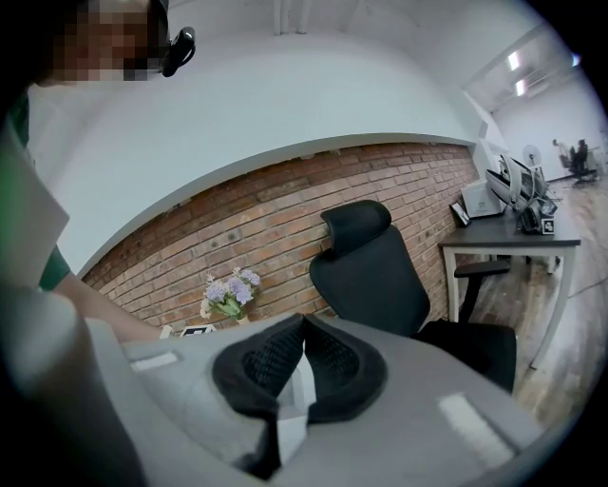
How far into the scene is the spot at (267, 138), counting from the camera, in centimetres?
46.4 centimetres
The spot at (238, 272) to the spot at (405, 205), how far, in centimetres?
89.1 centimetres
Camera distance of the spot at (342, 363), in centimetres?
6.4 centimetres
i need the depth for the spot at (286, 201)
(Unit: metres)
0.607 metres
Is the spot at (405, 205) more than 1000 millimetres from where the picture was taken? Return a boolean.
false
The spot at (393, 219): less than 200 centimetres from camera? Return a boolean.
true
